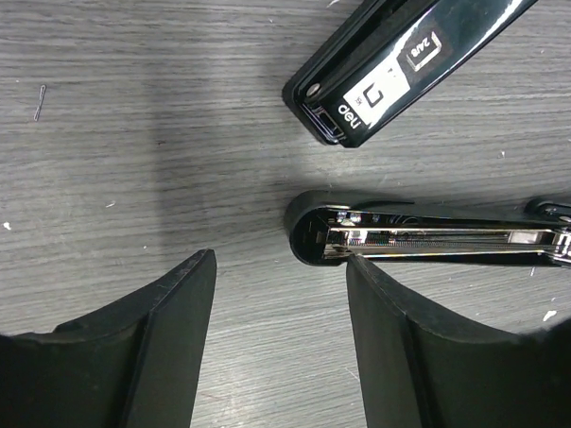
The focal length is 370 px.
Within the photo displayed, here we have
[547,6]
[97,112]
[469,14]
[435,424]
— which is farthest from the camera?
[547,6]

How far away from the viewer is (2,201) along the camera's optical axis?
133 millimetres

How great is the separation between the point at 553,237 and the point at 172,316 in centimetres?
18.6

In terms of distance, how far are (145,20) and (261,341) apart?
5.83 inches

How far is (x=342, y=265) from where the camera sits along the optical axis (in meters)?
0.184

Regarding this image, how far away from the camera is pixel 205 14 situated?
132 millimetres

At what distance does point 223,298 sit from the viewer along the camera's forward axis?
17.1cm

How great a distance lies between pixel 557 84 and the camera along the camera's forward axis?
0.185m

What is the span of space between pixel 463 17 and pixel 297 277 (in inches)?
4.82

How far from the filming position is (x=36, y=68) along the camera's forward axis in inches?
4.83

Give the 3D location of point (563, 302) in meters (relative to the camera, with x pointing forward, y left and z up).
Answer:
(0.246, -0.187, -0.060)

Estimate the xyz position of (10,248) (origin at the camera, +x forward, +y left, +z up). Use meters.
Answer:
(0.138, 0.104, -0.013)

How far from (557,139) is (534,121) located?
0.021m

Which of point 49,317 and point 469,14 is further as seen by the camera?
point 49,317

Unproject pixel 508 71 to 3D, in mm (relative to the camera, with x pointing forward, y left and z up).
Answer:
(175, -106, 68)

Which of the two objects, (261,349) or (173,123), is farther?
(261,349)

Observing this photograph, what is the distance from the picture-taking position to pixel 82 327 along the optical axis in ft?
0.233

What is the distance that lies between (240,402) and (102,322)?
14.3 centimetres

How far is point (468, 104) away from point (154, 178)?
14.6 centimetres

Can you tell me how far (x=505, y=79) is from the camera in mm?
176

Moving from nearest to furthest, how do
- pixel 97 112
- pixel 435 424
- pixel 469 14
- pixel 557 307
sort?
pixel 435 424 < pixel 469 14 < pixel 97 112 < pixel 557 307

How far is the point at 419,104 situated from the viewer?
0.548 feet

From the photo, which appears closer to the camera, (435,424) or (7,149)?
(435,424)
